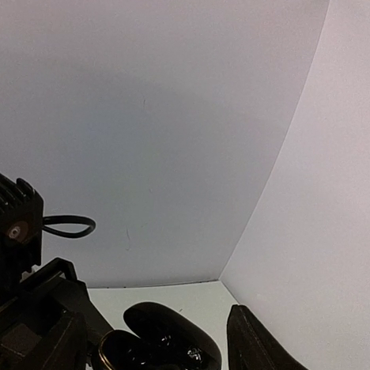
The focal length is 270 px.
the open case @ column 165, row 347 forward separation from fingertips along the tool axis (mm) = 7
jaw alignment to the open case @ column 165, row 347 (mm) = right by 5 and down by 31
